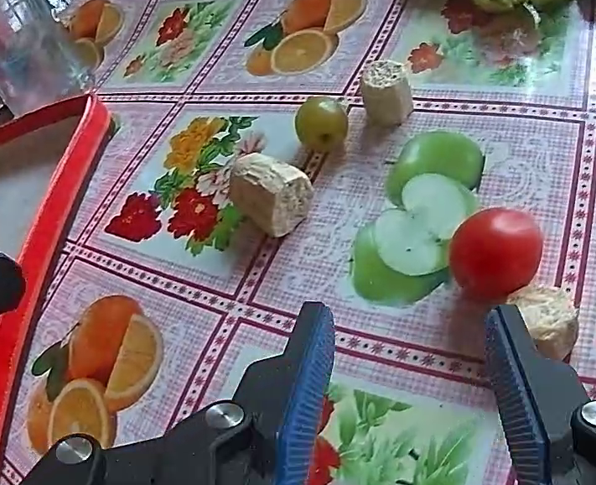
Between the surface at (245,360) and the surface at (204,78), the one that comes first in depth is the surface at (245,360).
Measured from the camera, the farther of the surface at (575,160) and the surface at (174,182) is the surface at (174,182).
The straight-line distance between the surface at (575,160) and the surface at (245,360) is 0.155 metres.
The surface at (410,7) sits 0.286 metres from the camera.
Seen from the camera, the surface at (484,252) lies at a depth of 0.156 metres.
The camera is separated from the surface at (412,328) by 0.177 metres.
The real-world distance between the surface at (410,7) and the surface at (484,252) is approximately 0.196 metres.
